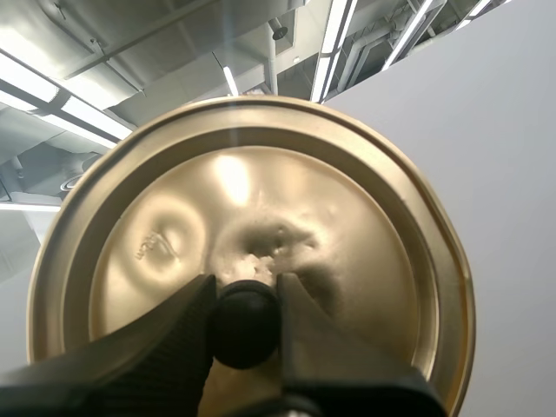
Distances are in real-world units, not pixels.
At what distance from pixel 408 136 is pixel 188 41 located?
1.830 meters

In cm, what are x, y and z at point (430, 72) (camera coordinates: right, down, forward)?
(17.7, -15.6, 40.2)

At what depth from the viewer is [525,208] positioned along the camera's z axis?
0.384m

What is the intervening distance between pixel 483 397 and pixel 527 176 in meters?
0.251

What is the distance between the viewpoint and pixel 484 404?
0.361m

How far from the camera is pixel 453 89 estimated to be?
0.400 meters

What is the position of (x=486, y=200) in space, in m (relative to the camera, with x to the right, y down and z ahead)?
(0.235, -0.004, 0.388)

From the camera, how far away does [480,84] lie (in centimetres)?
40.0

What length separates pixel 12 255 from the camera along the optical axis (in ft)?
6.980

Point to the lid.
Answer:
[261,199]

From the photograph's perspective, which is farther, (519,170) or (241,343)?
(519,170)

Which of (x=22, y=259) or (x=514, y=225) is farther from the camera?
(x=22, y=259)

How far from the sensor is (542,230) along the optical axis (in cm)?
38.0

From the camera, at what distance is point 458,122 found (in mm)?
397

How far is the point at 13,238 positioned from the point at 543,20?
2.714 meters

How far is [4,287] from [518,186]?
1.929 feet

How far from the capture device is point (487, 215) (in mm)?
386
